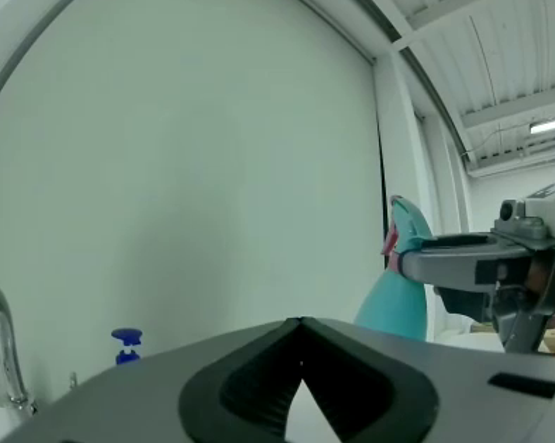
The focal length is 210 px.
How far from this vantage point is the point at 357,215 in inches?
35.47

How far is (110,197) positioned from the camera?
39.0 cm

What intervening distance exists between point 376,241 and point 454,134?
8.270 feet

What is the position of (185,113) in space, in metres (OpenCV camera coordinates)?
(-0.246, -0.280, 0.498)

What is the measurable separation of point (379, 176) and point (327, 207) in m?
0.52

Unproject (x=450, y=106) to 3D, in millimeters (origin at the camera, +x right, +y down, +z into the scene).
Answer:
(1817, -1218, 1644)

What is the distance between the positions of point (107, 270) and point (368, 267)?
0.94 metres

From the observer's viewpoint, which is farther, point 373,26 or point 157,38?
point 373,26

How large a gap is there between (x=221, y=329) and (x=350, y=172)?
793mm

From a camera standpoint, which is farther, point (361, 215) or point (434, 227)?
point (434, 227)

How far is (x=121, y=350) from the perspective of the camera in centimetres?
21.4

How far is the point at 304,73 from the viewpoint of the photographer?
0.81 metres

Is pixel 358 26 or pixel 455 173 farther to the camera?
pixel 455 173

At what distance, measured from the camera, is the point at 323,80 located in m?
0.88

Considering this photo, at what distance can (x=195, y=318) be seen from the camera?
0.47 meters

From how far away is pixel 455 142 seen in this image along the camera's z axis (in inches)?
90.26

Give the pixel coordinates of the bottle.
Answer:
[395,294]

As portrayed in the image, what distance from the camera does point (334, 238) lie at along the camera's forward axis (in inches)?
31.15
